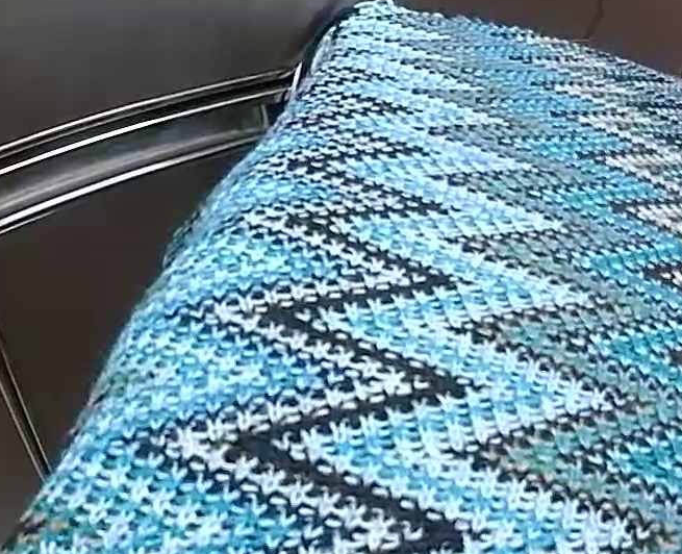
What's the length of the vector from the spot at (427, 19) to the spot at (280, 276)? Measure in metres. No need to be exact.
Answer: Roughly 0.27m
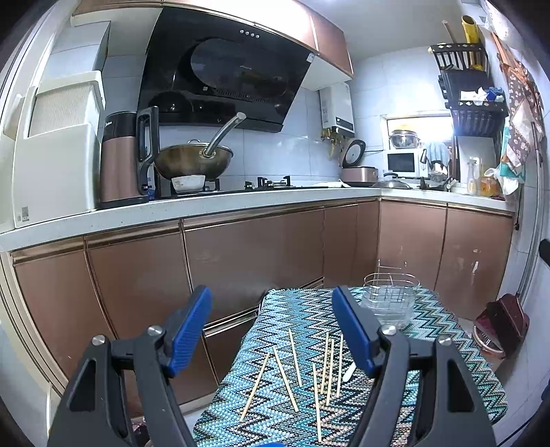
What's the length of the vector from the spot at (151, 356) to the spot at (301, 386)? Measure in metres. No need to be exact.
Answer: Roughly 0.37m
